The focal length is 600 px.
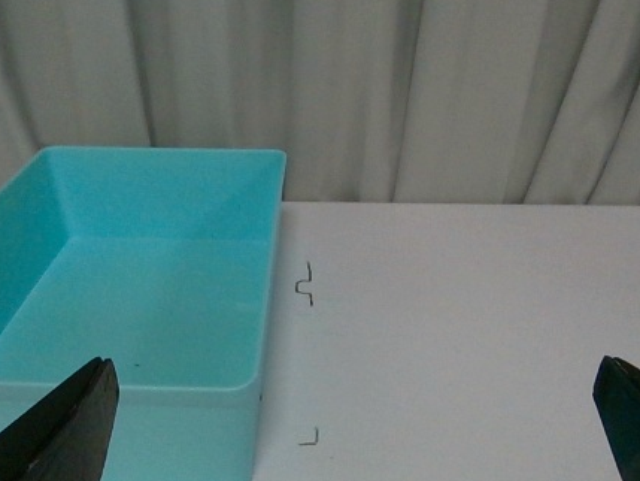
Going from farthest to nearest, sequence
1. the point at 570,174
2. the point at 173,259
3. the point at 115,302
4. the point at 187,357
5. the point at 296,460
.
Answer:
1. the point at 570,174
2. the point at 173,259
3. the point at 115,302
4. the point at 187,357
5. the point at 296,460

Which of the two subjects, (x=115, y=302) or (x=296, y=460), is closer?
(x=296, y=460)

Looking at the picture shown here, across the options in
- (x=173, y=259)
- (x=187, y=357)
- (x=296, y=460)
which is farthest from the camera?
(x=173, y=259)

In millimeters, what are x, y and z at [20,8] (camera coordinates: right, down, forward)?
(-280, -216, 538)

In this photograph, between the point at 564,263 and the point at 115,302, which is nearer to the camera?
the point at 115,302

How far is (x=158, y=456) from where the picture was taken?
1.107ft

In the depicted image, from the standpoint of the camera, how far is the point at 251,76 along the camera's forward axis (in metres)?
0.58

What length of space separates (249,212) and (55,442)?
0.52 meters

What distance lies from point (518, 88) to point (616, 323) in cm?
24.1

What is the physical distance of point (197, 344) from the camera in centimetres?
47.5

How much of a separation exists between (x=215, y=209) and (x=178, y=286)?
89 millimetres

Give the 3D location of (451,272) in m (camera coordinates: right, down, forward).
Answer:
(0.128, 0.031, 0.590)

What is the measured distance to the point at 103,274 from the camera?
0.56 meters

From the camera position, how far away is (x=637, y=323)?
0.53 meters

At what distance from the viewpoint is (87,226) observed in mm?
600

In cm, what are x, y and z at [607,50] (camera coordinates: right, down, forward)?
(27.7, -18.4, 58.2)

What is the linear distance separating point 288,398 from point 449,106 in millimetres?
339

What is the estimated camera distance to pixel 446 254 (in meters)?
0.62

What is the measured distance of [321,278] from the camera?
1.871 ft

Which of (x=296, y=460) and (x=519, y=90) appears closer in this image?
(x=296, y=460)

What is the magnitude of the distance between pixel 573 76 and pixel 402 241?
23.5 cm

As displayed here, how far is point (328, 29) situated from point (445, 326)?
11.48 inches

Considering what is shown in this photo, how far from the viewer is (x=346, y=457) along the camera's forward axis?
1.294ft
